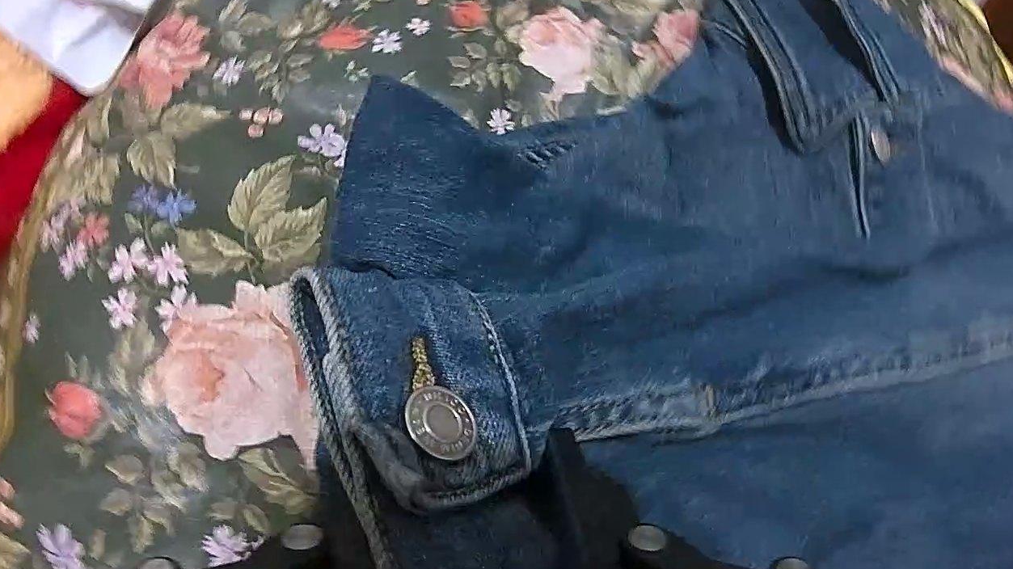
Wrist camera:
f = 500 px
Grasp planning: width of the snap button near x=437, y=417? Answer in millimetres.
17 millimeters
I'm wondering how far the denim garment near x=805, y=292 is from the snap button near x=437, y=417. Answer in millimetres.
139 millimeters
